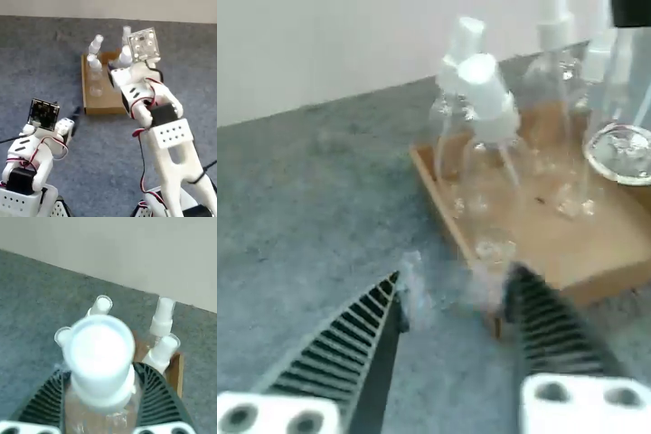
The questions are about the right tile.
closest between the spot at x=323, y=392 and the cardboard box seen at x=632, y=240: spot at x=323, y=392
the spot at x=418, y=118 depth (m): 0.412
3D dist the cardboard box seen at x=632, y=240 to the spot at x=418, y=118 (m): 0.229
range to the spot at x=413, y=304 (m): 0.122
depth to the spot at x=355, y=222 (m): 0.327
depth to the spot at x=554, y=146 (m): 0.352
